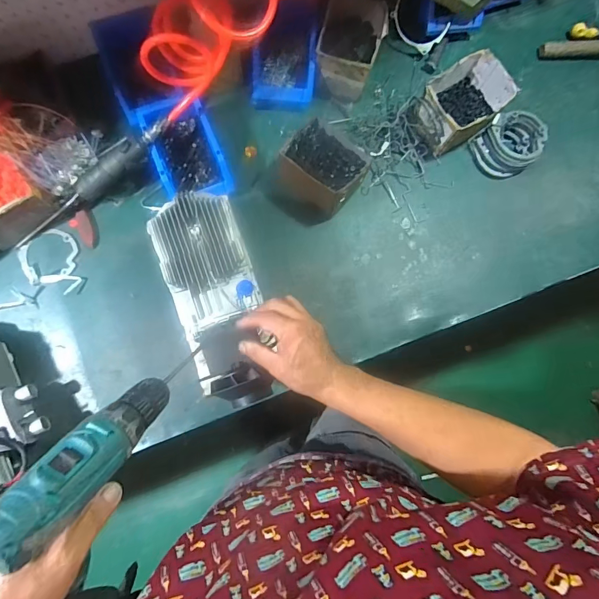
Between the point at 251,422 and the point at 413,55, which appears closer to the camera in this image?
the point at 413,55

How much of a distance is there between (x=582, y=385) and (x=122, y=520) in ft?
5.290

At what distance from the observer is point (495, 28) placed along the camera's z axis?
2.645 ft

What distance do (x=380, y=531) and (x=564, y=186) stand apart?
32.72 inches

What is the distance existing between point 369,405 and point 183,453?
3.483 ft

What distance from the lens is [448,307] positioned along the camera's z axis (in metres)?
0.764

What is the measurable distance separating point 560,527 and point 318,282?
0.566 metres

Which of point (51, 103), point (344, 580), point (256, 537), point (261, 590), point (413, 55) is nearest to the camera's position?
point (344, 580)

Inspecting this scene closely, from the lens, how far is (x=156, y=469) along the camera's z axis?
1.269 m

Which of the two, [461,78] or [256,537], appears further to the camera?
[461,78]

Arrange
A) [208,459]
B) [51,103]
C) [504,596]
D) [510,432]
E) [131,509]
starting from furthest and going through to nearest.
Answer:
[208,459]
[131,509]
[51,103]
[510,432]
[504,596]

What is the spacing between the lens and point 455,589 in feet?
0.676

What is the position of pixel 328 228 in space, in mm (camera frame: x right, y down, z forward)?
(55, -137, 773)

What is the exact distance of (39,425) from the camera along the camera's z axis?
0.629 meters

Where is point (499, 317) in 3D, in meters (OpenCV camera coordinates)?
(0.731, 0.065, 1.464)

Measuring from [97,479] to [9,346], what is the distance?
52.3 centimetres

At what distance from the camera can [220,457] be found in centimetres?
136.6

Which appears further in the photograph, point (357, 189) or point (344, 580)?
point (357, 189)

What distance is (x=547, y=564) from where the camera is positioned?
211 millimetres

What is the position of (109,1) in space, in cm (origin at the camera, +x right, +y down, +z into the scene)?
(-33.9, -53.1, 71.3)

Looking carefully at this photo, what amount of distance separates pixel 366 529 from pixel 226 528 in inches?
6.11

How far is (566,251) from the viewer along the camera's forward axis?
80.1 cm

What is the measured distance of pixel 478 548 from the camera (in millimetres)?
234
